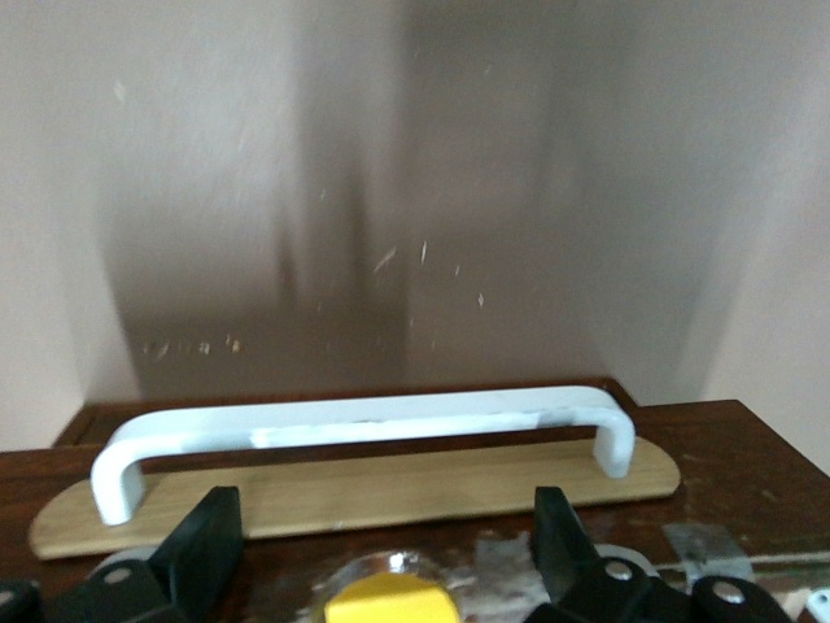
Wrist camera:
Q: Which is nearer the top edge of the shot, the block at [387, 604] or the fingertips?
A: The fingertips
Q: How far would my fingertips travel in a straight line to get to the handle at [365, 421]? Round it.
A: 0.04m
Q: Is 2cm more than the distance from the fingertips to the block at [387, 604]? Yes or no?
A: No
